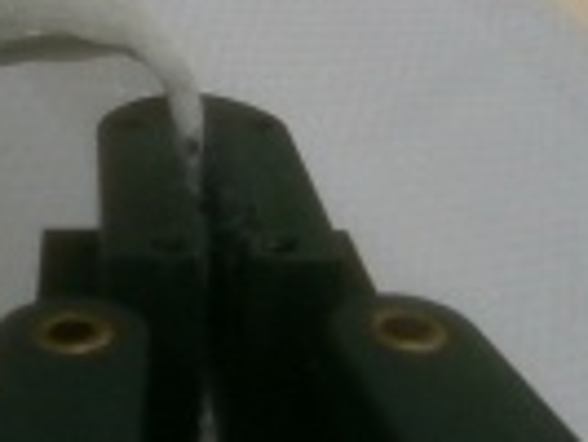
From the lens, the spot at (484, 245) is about 31.3 cm away.
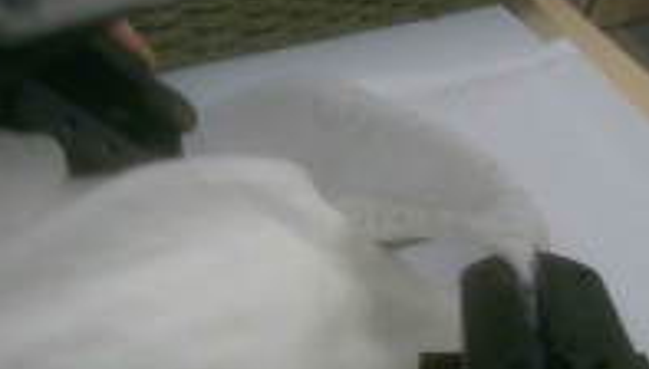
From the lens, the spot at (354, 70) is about 40.1 cm away.
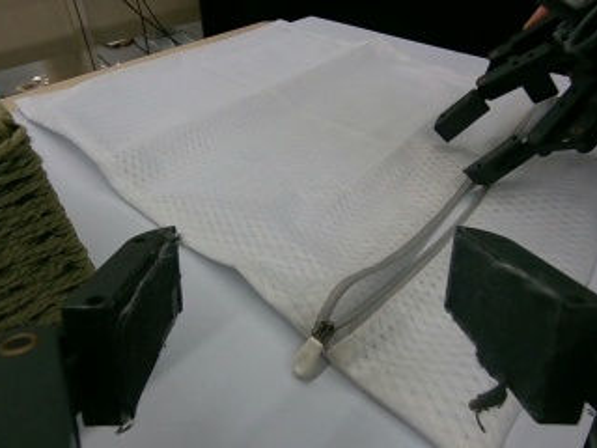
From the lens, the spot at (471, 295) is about 9.0 cm away.
